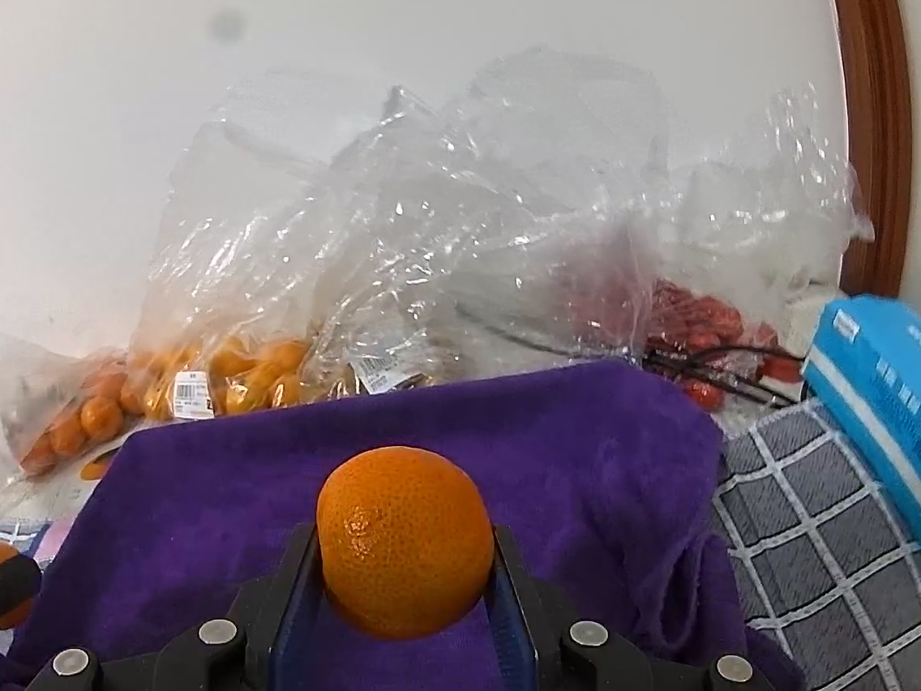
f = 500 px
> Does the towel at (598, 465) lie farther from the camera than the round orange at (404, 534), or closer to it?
farther
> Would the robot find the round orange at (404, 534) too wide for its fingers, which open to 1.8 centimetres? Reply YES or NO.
YES
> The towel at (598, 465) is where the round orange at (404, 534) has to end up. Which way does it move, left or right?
right
